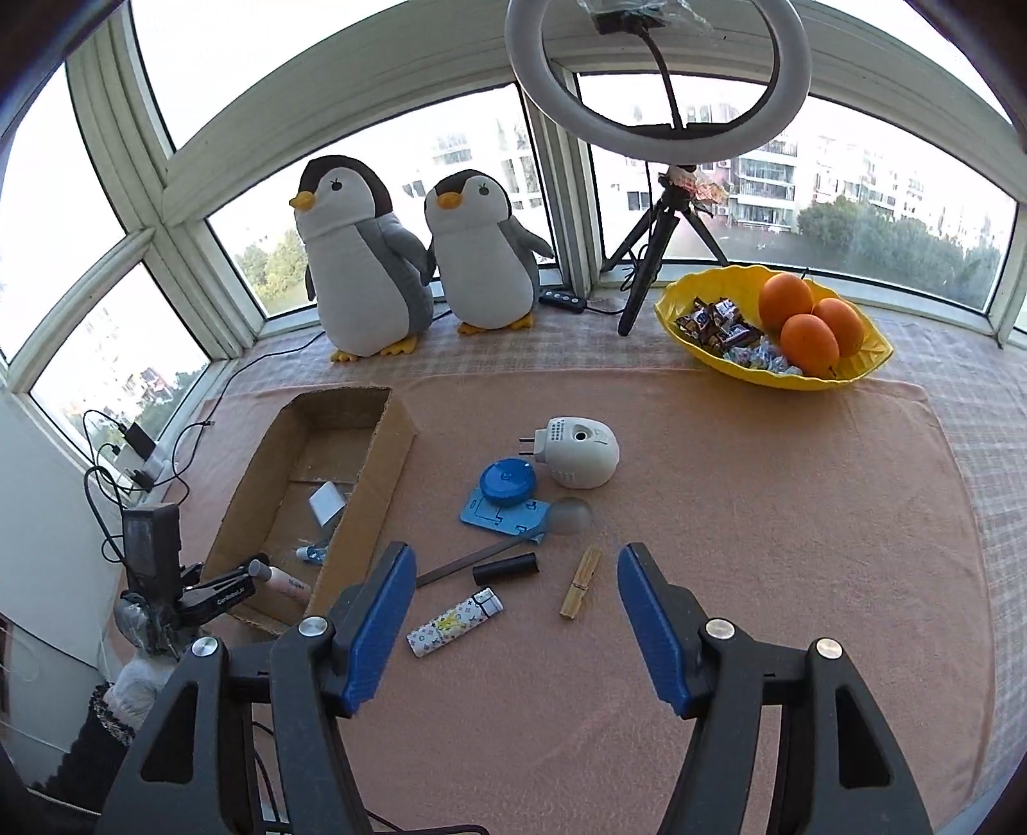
**Suppose the image is mirrored top-to-bottom; is the white charger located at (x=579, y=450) then positioned higher in it than the wooden clothespin?
[1] no [2] yes**
[1]

**If the cardboard box located at (x=351, y=439) were pushed a little toward the right edge of the frame, would it get farther from the centre?
[1] no [2] yes**
[1]

